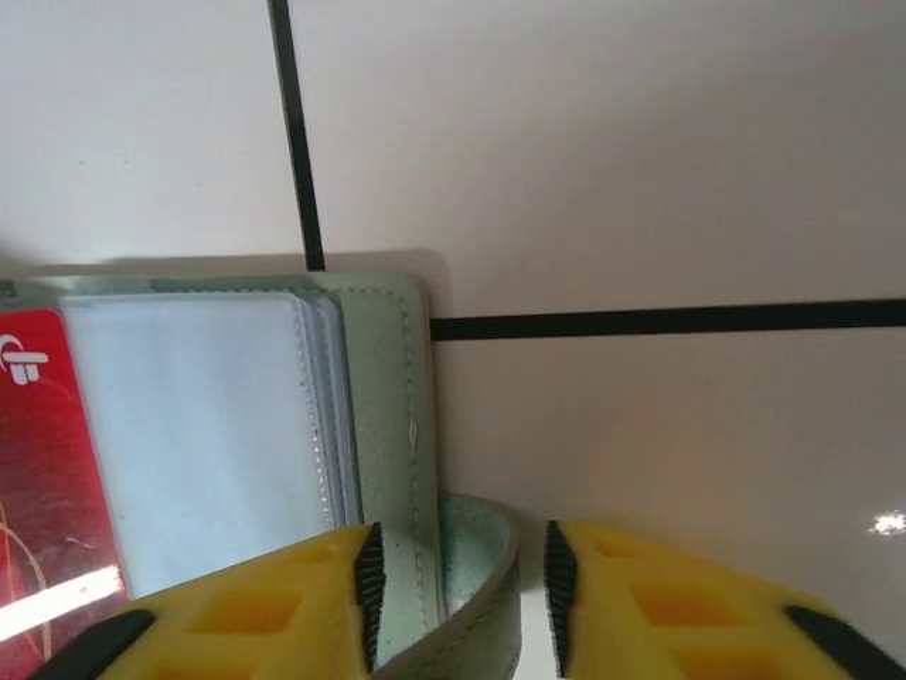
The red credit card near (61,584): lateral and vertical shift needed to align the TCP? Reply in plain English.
Just 9.5 cm left and 3.7 cm down.

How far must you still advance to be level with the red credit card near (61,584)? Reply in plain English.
2.4 cm in the pointing direction.

